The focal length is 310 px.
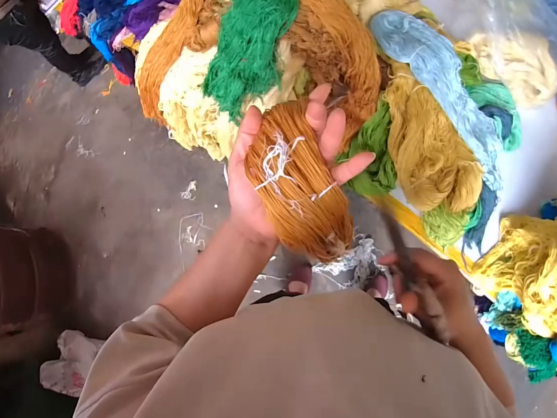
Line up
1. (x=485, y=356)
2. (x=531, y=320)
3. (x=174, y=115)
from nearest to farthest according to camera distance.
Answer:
1. (x=485, y=356)
2. (x=531, y=320)
3. (x=174, y=115)

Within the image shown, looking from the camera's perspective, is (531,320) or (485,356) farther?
(531,320)

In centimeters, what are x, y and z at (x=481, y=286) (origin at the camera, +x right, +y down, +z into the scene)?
(52.1, 19.1, 64.6)

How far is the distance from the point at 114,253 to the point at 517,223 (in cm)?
173.1

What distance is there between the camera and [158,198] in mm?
1487

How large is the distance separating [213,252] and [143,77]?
63.5 cm

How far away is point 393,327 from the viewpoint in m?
0.26

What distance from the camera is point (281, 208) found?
0.905ft

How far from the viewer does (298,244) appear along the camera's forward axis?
30.5 centimetres

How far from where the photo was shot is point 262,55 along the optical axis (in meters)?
0.54

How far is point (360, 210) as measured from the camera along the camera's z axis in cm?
133.6

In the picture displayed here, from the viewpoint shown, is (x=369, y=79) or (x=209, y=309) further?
(x=369, y=79)

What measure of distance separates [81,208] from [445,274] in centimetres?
179.2

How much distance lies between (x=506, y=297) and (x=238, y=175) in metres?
0.75

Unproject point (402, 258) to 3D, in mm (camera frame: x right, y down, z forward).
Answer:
(123, 48, 286)

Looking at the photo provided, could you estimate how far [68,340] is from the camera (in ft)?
3.97

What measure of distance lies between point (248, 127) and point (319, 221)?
0.12 m

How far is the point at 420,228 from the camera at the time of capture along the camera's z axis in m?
0.69

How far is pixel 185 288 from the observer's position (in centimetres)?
32.7

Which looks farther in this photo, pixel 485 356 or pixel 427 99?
pixel 427 99

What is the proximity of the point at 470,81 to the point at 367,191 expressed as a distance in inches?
17.85

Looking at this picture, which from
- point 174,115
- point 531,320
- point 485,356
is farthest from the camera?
point 174,115

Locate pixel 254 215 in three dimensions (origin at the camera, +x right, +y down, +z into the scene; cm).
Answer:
(-2.4, 0.7, 30.7)
